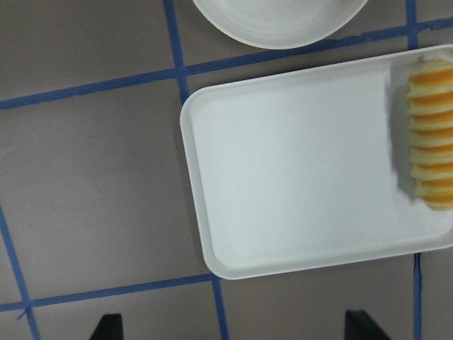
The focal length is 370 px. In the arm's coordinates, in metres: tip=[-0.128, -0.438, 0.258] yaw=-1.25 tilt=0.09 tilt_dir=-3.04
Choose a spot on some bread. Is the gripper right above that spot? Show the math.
Bread: pixel (430, 134)
Going straight down, the gripper lands at: (219, 194)
Gap right in the picture ≈ 0.209 m
Gap up in the picture ≈ 0.065 m
Picture right, in the arm's axes = (cos(yaw), sin(yaw)) = (cos(-1.25), sin(-1.25)) = (0.315, -0.949)
Picture up, in the arm's axes = (-sin(yaw), cos(yaw)) = (0.949, 0.315)
Move = gap right × picture right + gap up × picture up = 0.209 × (0.315, -0.949) + 0.065 × (0.949, 0.315) = (0.128, -0.178) m
Goal = tip + move = (-0.128, -0.438) + (0.128, -0.178) = (0.000, -0.616) m
Distance to move = √(0.128² + (-0.178)²) = 0.219 m
Lined up (within 0.02 m)? 0.219 ≥ 0.02, so no
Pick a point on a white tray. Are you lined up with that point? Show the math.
White tray: pixel (289, 174)
Going straight down, the gripper lands at: (219, 194)
Gap right in the picture ≈ 0.079 m
Gap up in the picture ≈ 0.021 m
Picture right, in the arm's axes = (cos(yaw), sin(yaw)) = (cos(-1.25), sin(-1.25)) = (0.315, -0.949)
Picture up, in the arm's axes = (-sin(yaw), cos(yaw)) = (0.949, 0.315)
Move = gap right × picture right + gap up × picture up = 0.079 × (0.315, -0.949) + 0.021 × (0.949, 0.315) = (0.045, -0.068) m
Goal = tip + move = (-0.128, -0.438) + (0.045, -0.068) = (-0.083, -0.506) m
Distance to move = √(0.045² + (-0.068)²) = 0.082 m
Lined up (within 0.02 m)? 0.082 ≥ 0.02, so no
